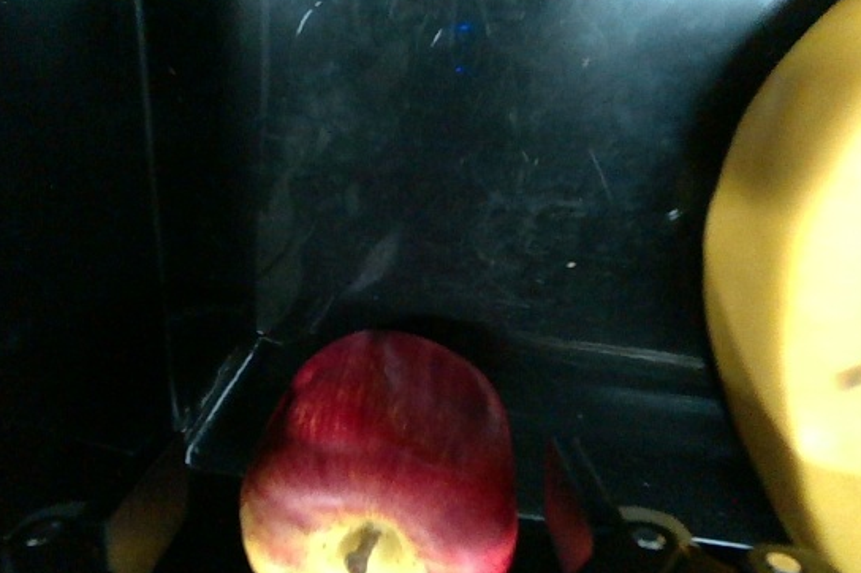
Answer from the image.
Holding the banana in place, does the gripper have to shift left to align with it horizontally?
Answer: Nope
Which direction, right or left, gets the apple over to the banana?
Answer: Right
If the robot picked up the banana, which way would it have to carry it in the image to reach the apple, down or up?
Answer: Down
